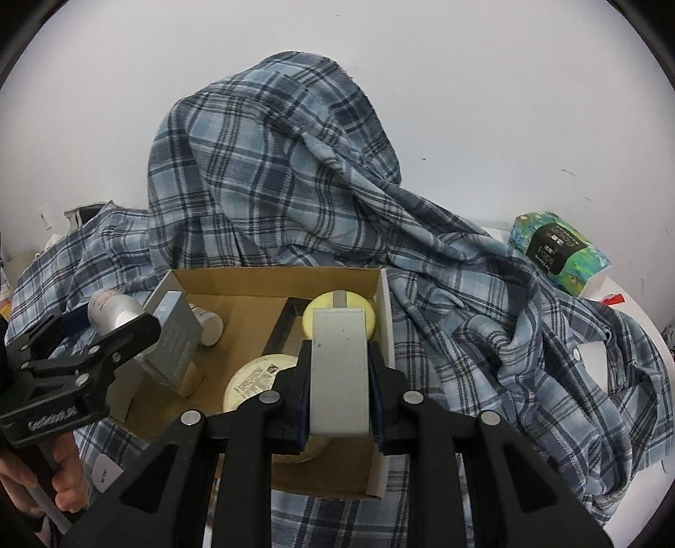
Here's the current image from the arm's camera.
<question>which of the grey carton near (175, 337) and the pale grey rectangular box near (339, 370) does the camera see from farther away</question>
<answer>The grey carton</answer>
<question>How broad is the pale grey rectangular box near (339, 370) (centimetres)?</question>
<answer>Roughly 2.0 cm</answer>
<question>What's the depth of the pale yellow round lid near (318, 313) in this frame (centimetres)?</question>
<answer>Roughly 9.6 cm</answer>
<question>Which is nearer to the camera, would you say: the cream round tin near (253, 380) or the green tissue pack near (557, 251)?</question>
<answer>The cream round tin</answer>
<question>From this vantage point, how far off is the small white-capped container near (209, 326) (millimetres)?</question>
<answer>Roughly 216 mm</answer>
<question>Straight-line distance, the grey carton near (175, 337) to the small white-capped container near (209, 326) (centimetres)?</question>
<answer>Roughly 4.8 cm</answer>
